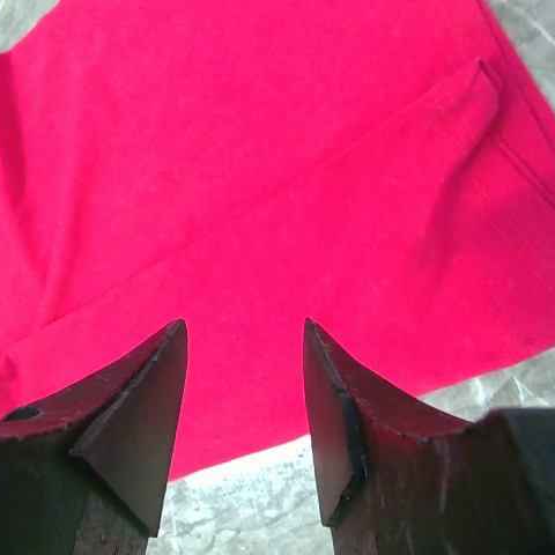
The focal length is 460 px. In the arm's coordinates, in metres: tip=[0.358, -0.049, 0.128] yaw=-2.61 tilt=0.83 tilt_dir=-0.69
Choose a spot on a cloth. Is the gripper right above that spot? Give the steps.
Cloth: at (238, 168)
Spot straight below the gripper: (324, 287)
Error right in the image ≈ -0.053 m
Error up in the image ≈ 0.068 m
Image right, in the arm's axes = (cos(yaw), sin(yaw)) = (cos(-2.61), sin(-2.61)) = (-0.862, -0.507)
Image up, in the arm's axes = (-sin(yaw), cos(yaw)) = (0.507, -0.862)
Move = error right × image right + error up × image up = -0.053 × (-0.862, -0.507) + 0.068 × (0.507, -0.862) = (0.080, -0.032) m
Goal = tip + move = (0.358, -0.049) + (0.080, -0.032) = (0.438, -0.081) m
Distance to move = √(0.080² + (-0.032)²) = 0.086 m
Lined up (within 0.02 m)? 0.086 ≥ 0.02, so no
